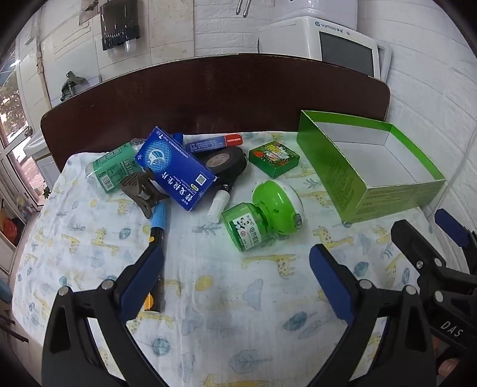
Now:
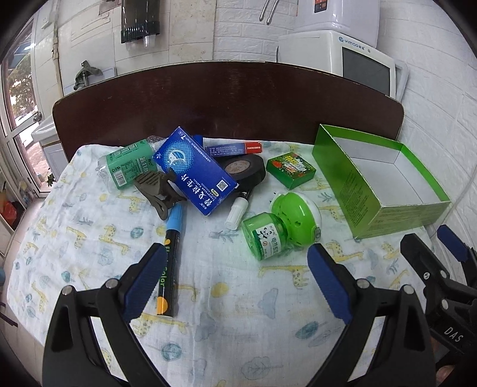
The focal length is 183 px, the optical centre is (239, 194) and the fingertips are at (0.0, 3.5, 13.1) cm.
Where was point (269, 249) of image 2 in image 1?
[248, 239]
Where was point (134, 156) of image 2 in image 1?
[118, 159]
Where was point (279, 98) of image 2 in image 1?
[257, 88]
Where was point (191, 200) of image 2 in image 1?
[173, 197]
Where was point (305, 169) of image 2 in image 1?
[288, 157]
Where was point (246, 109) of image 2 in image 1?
[224, 102]
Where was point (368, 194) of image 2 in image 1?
[353, 176]
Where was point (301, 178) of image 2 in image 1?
[284, 166]
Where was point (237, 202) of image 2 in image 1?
[218, 195]
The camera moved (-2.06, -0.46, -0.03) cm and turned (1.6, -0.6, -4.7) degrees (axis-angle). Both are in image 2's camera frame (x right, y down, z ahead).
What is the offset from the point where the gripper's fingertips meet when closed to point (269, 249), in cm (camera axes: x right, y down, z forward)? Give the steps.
In image 1: (248, 239)
Lens distortion: small
Without the rotation = (248, 239) rotated by (-1.6, 0.6, 4.7) degrees = (246, 245)
Disparity in x = 246 − 269 = -23 px
Pixels from centre = 246 − 239 = 7 px
Depth = (focal length × move right − pixels from centre × move ahead) / disparity = (183 × (-2.06) − 7 × (-0.03)) / (-23) = (-376.98 − (-0.21)) / (-23) = -376.77 / (-23) = 16.4 cm
Right of the camera ≈ 2.7 cm
Down from the camera ≈ 5.1 cm
From the fingertips = (right, down, depth) − fingertips = (2.7, 5.1, 16.4) − (0.0, 3.5, 13.1) = (2.7, 1.6, 3.3) cm
If I closed now, would that point be between the fingertips? no
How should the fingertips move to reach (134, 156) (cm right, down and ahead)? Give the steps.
In image 1: (118, 159)
Lens distortion: too large to triangulate
Depth by eye ≈ 23.1 cm
Right of the camera ≈ -15.5 cm
Down from the camera ≈ -5.6 cm
From the fingertips = (right, down, depth) − fingertips = (-15.5, -5.6, 23.1) − (0.0, 3.5, 13.1) = (-15.5, -9.1, 10.0) cm
If I closed now, would that point be between the fingertips? no
